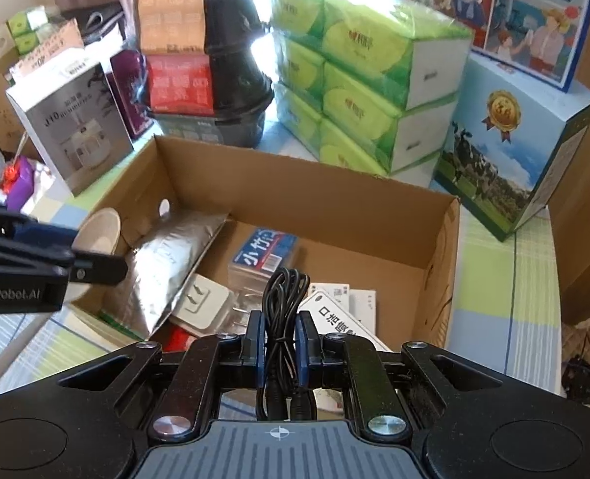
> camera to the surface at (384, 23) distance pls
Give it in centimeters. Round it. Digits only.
28
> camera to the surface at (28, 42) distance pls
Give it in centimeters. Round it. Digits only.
94
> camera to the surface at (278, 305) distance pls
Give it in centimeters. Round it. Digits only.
12
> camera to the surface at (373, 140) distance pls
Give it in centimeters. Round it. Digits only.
37
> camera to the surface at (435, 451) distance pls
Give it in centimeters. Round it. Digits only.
5
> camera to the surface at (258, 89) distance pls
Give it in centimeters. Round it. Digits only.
47
